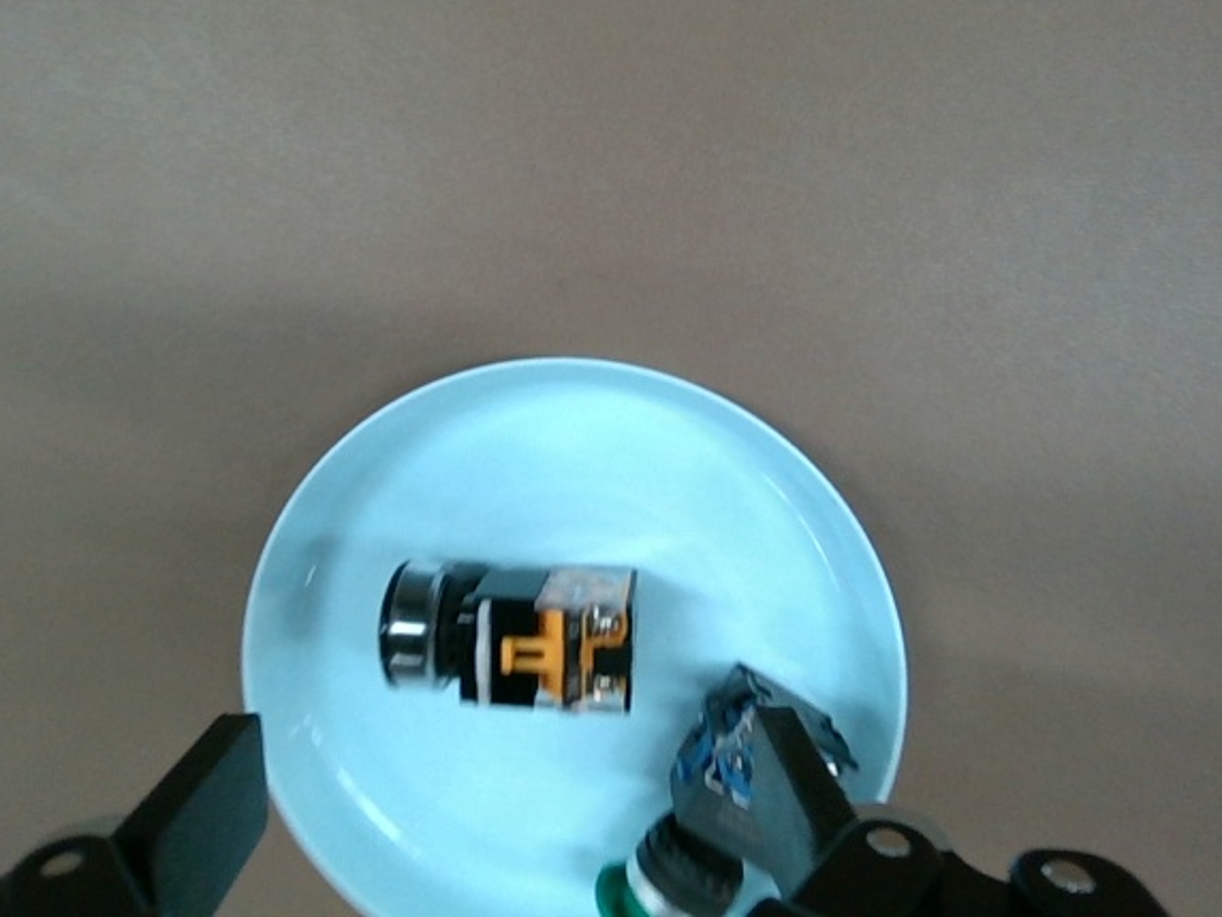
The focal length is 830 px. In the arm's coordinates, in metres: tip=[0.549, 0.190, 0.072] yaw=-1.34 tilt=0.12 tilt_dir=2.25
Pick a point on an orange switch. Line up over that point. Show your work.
Orange switch: pixel (518, 635)
Spot straight below the gripper: (545, 634)
Offset right in the image ≈ -0.008 m
Offset up in the image ≈ -0.001 m
Image right, in the arm's axes = (cos(yaw), sin(yaw)) = (cos(-1.34), sin(-1.34)) = (0.229, -0.973)
Image up, in the arm's axes = (-sin(yaw), cos(yaw)) = (0.973, 0.229)
Move = offset right · image right + offset up · image up = -0.008 · (0.229, -0.973) + (-0.001) · (0.973, 0.229) = (-0.003, 0.008) m
Goal = tip + move = (0.549, 0.190) + (-0.003, 0.008) = (0.546, 0.198) m
Distance to move = √((-0.003)² + 0.008²) = 0.009 m
Lined up already (within 0.02 m)? 0.009 < 0.02, so yes
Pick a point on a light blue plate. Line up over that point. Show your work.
Light blue plate: pixel (518, 447)
Spot straight below the gripper: (545, 634)
Offset right in the image ≈ -0.012 m
Offset up in the image ≈ 0.042 m
Image right, in the arm's axes = (cos(yaw), sin(yaw)) = (cos(-1.34), sin(-1.34)) = (0.229, -0.973)
Image up, in the arm's axes = (-sin(yaw), cos(yaw)) = (0.973, 0.229)
Move = offset right · image right + offset up · image up = -0.012 · (0.229, -0.973) + 0.042 · (0.973, 0.229) = (0.038, 0.021) m
Goal = tip + move = (0.549, 0.190) + (0.038, 0.021) = (0.587, 0.211) m
Distance to move = √(0.038² + 0.021²) = 0.043 m
Lined up already (within 0.02 m)? 0.043 ≥ 0.02, so no
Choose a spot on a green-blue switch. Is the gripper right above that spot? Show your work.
Green-blue switch: pixel (691, 868)
Spot straight below the gripper: (545, 634)
Offset right in the image ≈ 0.037 m
Offset up in the image ≈ -0.068 m
Image right, in the arm's axes = (cos(yaw), sin(yaw)) = (cos(-1.34), sin(-1.34)) = (0.229, -0.973)
Image up, in the arm's axes = (-sin(yaw), cos(yaw)) = (0.973, 0.229)
Move = offset right · image right + offset up · image up = 0.037 · (0.229, -0.973) + (-0.068) · (0.973, 0.229) = (-0.058, -0.052) m
Goal = tip + move = (0.549, 0.190) + (-0.058, -0.052) = (0.491, 0.138) m
Distance to move = √((-0.058)² + (-0.052)²) = 0.078 m
Lined up (within 0.02 m)? 0.078 ≥ 0.02, so no
